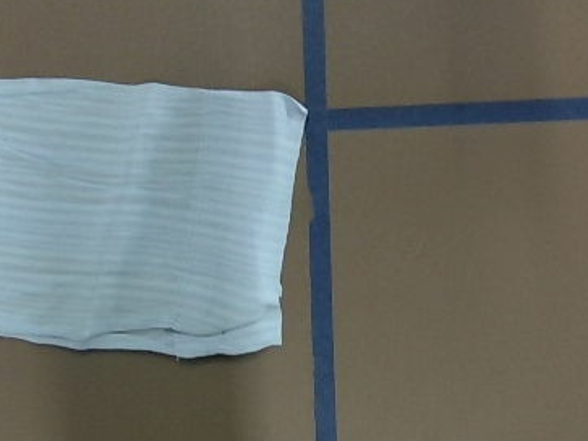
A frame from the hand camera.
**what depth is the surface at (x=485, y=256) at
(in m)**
0.341 m

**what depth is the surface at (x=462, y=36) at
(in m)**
0.343 m

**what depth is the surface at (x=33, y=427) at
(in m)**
0.354 m

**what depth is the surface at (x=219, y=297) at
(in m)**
0.340 m

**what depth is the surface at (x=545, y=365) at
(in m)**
0.339 m

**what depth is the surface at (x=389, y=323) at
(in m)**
0.344 m

